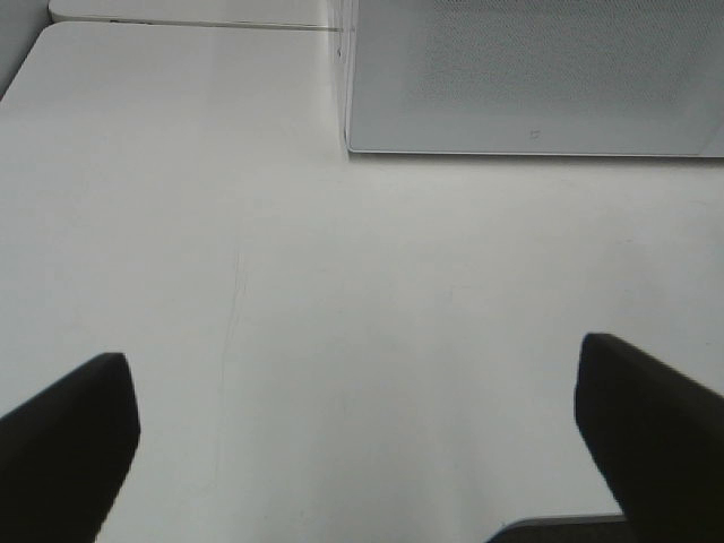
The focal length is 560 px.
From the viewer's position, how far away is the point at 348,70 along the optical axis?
1.602 feet

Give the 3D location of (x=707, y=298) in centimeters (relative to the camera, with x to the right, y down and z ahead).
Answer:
(28.1, 4.1, 45.6)

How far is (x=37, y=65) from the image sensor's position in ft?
2.045

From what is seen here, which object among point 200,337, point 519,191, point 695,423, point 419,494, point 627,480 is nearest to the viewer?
point 695,423

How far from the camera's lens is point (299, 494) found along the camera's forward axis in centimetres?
34.1

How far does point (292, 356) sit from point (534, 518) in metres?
0.186

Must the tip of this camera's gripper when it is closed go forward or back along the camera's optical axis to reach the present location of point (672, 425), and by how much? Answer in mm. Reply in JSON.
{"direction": "back", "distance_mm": 31}

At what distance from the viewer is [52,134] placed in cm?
54.7

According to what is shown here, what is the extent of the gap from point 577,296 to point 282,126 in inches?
12.91

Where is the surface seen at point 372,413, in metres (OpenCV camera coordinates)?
(0.009, 0.112, 0.377)

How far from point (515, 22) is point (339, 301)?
261 mm

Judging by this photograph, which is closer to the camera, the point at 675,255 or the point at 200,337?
the point at 200,337

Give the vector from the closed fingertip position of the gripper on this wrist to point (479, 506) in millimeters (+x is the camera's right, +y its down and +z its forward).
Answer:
(72, 126, 221)

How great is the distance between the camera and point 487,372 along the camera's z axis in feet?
1.318

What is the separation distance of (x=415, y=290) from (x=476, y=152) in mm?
173

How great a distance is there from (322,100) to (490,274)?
0.279 meters

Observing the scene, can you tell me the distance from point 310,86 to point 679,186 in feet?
1.284

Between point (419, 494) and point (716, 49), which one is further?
point (716, 49)

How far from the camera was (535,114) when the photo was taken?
513 mm

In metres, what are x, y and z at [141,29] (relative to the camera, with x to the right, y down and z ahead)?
(-0.264, -0.263, 0.684)

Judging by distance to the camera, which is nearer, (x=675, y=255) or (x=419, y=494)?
(x=419, y=494)

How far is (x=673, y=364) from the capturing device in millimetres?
414

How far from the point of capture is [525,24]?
448 mm

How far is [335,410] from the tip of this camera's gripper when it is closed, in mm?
269

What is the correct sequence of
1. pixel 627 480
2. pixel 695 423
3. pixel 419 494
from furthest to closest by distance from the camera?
1. pixel 419 494
2. pixel 627 480
3. pixel 695 423

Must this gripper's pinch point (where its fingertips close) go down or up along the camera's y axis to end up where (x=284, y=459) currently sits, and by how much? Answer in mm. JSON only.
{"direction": "down", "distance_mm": 103}

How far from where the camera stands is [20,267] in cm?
44.1
